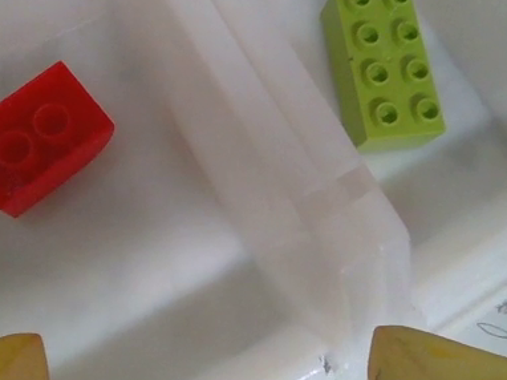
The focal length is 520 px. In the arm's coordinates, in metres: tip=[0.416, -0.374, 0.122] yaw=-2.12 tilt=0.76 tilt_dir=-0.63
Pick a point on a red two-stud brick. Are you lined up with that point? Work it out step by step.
Red two-stud brick: pixel (32, 136)
Spot straight below the gripper: (185, 343)
Gap right in the image ≈ -0.053 m
Gap up in the image ≈ 0.068 m
Image right, in the arm's axes = (cos(yaw), sin(yaw)) = (cos(-2.12), sin(-2.12)) = (-0.522, -0.853)
Image up, in the arm's axes = (-sin(yaw), cos(yaw)) = (0.853, -0.522)
Move = gap right × image right + gap up × image up = -0.053 × (-0.522, -0.853) + 0.068 × (0.853, -0.522) = (0.086, 0.010) m
New position = tip + move = (0.416, -0.374) + (0.086, 0.010) = (0.502, -0.364) m
Distance to move = √(0.086² + 0.010²) = 0.087 m
Lined up (within 0.02 m)? 0.087 ≥ 0.02, so no
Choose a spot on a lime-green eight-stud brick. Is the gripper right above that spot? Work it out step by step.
Lime-green eight-stud brick: pixel (382, 64)
Spot straight below the gripper: (185, 343)
Gap right in the image ≈ 0.073 m
Gap up in the image ≈ 0.099 m
Image right, in the arm's axes = (cos(yaw), sin(yaw)) = (cos(-2.12), sin(-2.12)) = (-0.522, -0.853)
Image up, in the arm's axes = (-sin(yaw), cos(yaw)) = (0.853, -0.522)
Move = gap right × image right + gap up × image up = 0.073 × (-0.522, -0.853) + 0.099 × (0.853, -0.522) = (0.046, -0.114) m
New position = tip + move = (0.416, -0.374) + (0.046, -0.114) = (0.462, -0.488) m
Distance to move = √(0.046² + (-0.114)²) = 0.123 m
Lined up (within 0.02 m)? 0.123 ≥ 0.02, so no
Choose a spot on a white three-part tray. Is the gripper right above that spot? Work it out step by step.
White three-part tray: pixel (220, 126)
Spot straight below the gripper: (185, 343)
Gap right in the image ≈ 0.008 m
Gap up in the image ≈ 0.059 m
Image right, in the arm's axes = (cos(yaw), sin(yaw)) = (cos(-2.12), sin(-2.12)) = (-0.522, -0.853)
Image up, in the arm's axes = (-sin(yaw), cos(yaw)) = (0.853, -0.522)
Move = gap right × image right + gap up × image up = 0.008 × (-0.522, -0.853) + 0.059 × (0.853, -0.522) = (0.046, -0.038) m
New position = tip + move = (0.416, -0.374) + (0.046, -0.038) = (0.462, -0.412) m
Distance to move = √(0.046² + (-0.038)²) = 0.060 m
Lined up (within 0.02 m)? 0.060 ≥ 0.02, so no
